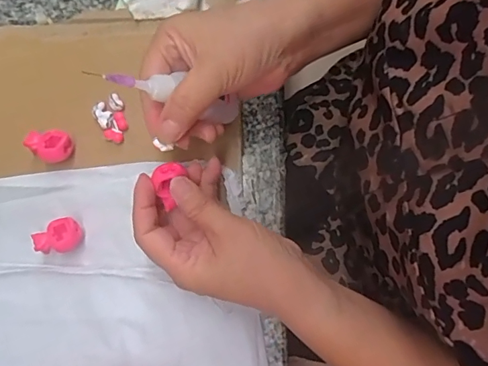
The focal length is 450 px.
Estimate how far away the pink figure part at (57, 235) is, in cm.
33.0
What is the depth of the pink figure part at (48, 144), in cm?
34.6
